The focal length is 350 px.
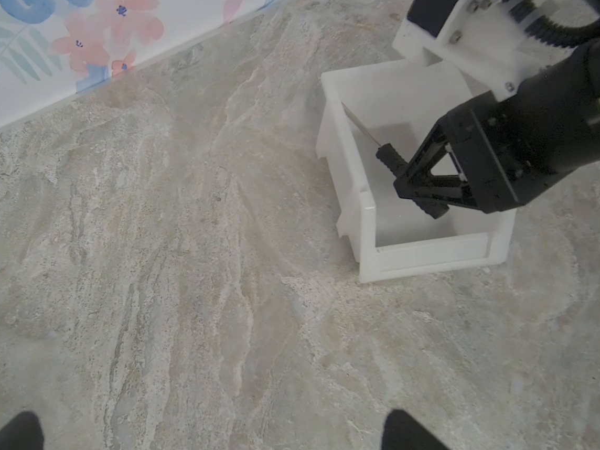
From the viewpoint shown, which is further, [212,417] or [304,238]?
[304,238]

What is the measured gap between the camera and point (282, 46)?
1.513 feet

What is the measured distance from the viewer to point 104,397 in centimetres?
27.7

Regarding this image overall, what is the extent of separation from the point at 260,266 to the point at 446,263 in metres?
0.157

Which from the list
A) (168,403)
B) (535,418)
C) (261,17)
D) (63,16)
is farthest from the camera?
(261,17)

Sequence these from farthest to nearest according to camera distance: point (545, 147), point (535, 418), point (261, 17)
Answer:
point (261, 17)
point (535, 418)
point (545, 147)

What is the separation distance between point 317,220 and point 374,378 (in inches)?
5.48

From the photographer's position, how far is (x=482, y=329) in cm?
34.1

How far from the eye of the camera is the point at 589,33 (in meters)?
0.230

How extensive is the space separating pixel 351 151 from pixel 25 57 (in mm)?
383

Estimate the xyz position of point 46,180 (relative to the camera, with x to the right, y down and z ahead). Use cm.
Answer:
(-29.3, -4.9, 35.3)

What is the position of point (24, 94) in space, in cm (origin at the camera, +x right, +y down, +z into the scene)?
(-34.4, -15.4, 37.4)

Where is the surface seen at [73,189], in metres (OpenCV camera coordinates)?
(-0.256, -0.038, 0.352)

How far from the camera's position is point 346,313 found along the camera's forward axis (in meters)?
0.333

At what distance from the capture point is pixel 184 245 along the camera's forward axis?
340 millimetres

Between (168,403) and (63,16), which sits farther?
(63,16)

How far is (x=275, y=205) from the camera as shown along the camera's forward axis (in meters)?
0.368

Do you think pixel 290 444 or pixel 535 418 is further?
pixel 535 418

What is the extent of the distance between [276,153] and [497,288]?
232 mm

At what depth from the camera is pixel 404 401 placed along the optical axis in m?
0.311

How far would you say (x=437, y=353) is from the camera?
1.077 feet

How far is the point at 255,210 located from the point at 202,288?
9.3cm

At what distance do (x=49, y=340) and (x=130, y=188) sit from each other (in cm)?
16.5
